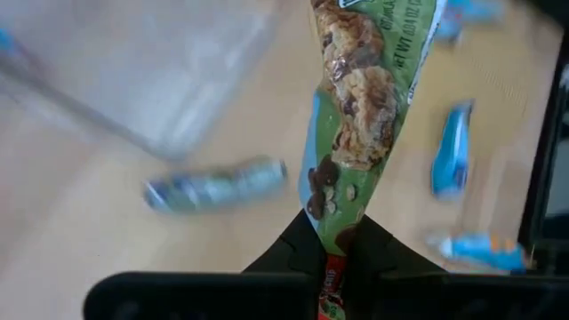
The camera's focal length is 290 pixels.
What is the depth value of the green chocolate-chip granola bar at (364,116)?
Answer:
6.7 cm.
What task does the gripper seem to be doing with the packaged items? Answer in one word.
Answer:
Picking
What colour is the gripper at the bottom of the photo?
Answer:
The gripper is black.
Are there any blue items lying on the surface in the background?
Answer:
Yes, there are blue items lying on the surface in the background.
